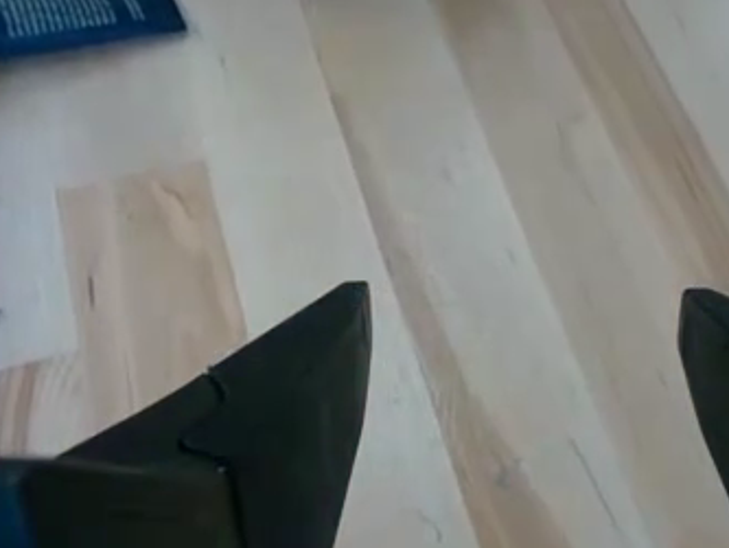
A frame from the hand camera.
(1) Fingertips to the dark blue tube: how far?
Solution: The gap is 7.7 inches.
